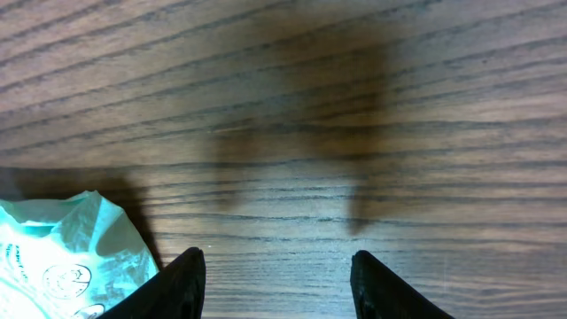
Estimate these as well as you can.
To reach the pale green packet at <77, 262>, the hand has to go left.
